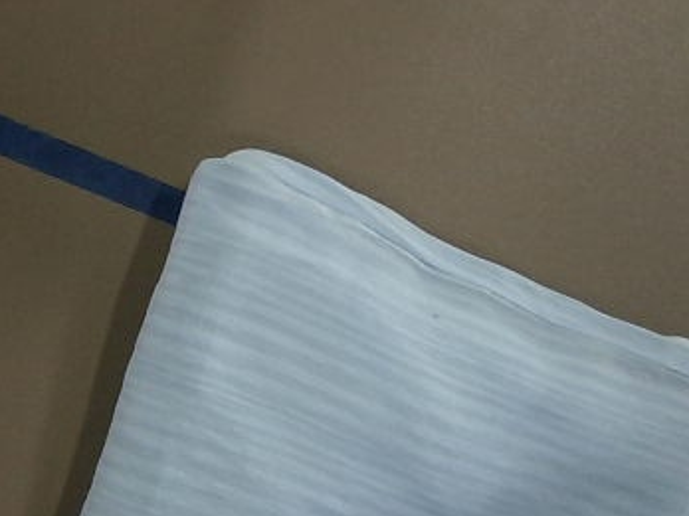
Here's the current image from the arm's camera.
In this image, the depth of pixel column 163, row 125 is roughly 25 centimeters.
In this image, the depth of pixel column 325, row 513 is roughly 25 centimeters.
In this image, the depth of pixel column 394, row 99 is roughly 27 centimeters.
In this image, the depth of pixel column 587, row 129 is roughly 28 centimeters.
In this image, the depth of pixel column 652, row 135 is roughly 29 centimeters.
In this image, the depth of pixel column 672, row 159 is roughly 29 centimeters.
